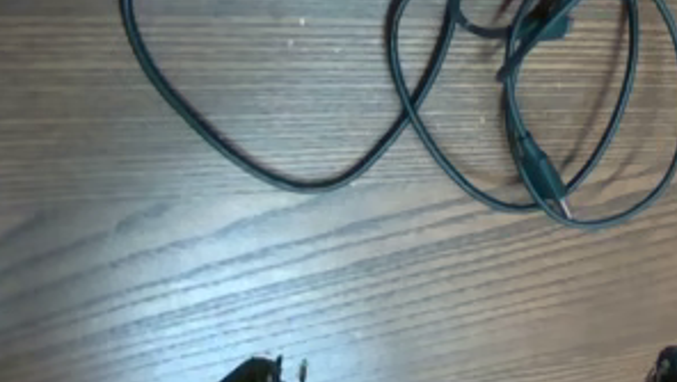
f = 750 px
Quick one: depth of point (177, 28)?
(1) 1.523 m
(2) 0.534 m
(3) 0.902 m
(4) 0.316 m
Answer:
(4)
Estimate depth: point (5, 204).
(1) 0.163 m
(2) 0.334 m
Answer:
(2)
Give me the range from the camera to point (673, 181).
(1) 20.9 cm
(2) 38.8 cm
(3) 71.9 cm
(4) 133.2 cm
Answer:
(2)
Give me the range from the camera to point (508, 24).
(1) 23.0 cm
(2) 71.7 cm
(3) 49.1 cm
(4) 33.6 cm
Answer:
(4)
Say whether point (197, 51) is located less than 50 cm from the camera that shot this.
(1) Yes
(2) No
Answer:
(1)
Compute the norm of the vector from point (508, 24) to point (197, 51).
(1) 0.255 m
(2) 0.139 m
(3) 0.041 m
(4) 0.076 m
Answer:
(2)
